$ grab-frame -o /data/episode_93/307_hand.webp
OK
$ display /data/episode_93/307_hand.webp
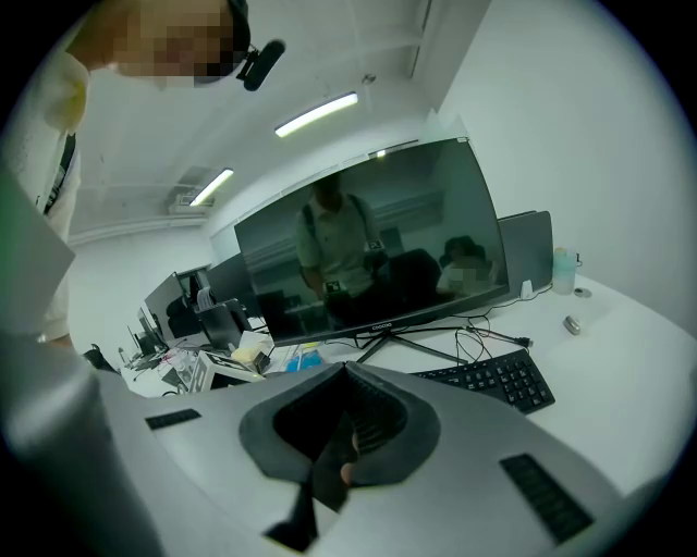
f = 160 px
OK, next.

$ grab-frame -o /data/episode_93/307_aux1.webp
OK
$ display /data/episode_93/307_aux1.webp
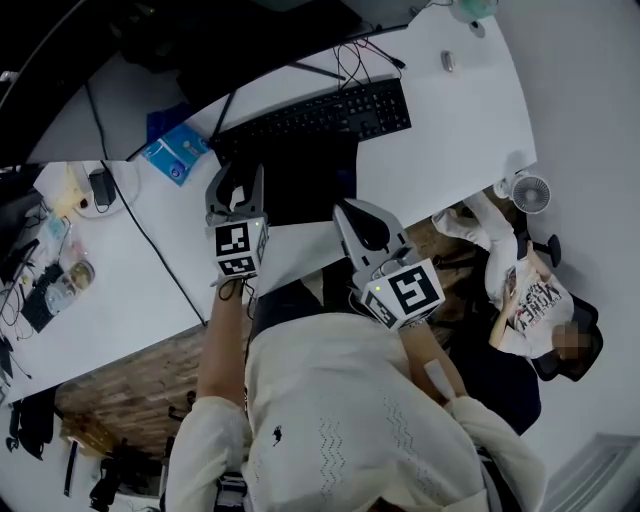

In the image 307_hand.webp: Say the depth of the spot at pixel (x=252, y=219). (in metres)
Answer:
About 0.372 m.
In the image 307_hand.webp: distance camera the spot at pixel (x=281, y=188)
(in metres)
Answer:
2.735 m or so.
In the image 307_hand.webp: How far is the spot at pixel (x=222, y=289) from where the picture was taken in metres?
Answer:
0.919 m, roughly.
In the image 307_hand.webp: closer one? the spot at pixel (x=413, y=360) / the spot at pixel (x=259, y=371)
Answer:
The closer one is the spot at pixel (x=413, y=360).
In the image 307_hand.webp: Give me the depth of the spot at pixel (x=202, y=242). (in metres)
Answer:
Looks like 3.357 m.
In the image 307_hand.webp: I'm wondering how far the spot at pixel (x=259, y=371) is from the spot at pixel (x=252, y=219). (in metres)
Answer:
Somewhere around 0.486 m.
